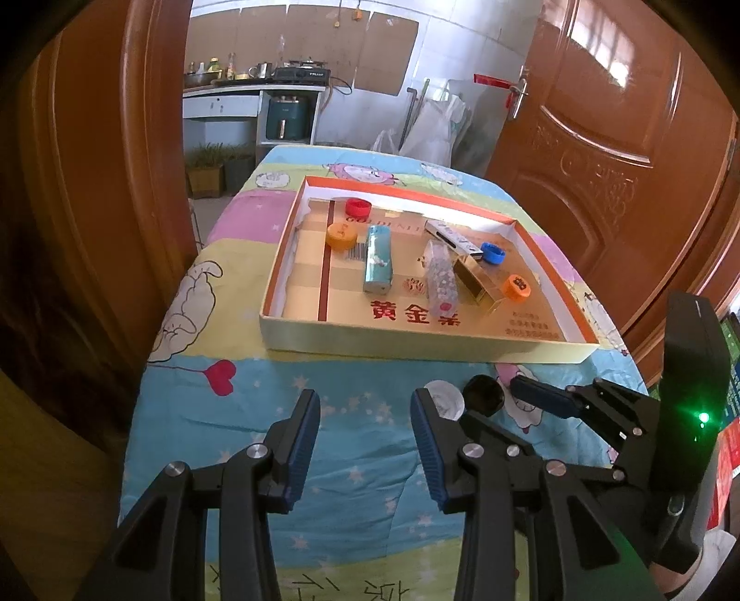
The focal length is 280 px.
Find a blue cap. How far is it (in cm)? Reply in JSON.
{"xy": [494, 255], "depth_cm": 28.9}
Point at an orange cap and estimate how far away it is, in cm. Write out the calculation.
Position in the image: (340, 234)
Edge pixels: (325, 236), (357, 236)
Size in pixels = 357 - 325 = 32 px
True size ≈ 2.9 cm
Depth = focal length · true size / size in pixels = 280 · 2.9 / 32 = 25.4 cm
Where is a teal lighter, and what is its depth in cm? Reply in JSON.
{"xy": [379, 268], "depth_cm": 23.5}
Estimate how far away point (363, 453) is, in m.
0.15
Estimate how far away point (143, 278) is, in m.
0.15
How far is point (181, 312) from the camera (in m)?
0.18
